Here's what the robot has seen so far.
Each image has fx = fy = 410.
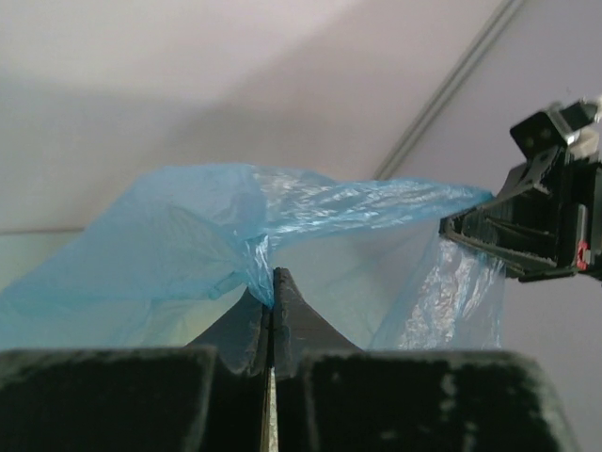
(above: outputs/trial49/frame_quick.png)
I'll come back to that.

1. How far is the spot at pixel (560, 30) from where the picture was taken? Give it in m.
roughly 0.731 meters
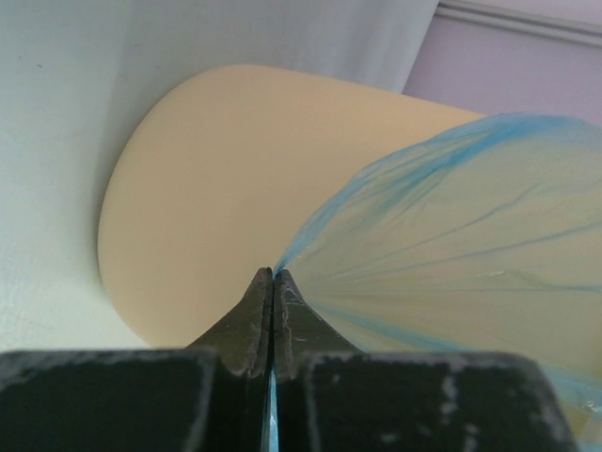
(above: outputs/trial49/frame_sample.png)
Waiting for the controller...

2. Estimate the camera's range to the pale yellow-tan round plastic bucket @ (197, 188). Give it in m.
roughly 0.200 meters
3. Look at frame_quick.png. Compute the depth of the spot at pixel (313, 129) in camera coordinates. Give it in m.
roughly 0.829 meters
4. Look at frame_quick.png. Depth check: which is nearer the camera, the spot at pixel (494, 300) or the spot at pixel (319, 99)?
the spot at pixel (494, 300)
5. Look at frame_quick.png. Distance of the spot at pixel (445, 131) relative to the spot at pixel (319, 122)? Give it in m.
roughly 0.304 meters
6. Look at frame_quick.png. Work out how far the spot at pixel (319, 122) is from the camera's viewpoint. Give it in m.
roughly 0.819 meters
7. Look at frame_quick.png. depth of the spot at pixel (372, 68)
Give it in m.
roughly 0.769 meters
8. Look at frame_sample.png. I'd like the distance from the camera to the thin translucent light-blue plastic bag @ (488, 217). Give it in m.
roughly 0.163 meters
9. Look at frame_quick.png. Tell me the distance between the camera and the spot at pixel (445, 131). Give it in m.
roughly 0.922 meters
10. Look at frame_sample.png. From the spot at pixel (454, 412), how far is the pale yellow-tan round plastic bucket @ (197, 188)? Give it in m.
roughly 0.184 meters
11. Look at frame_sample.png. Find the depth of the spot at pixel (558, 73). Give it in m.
roughly 0.798 meters
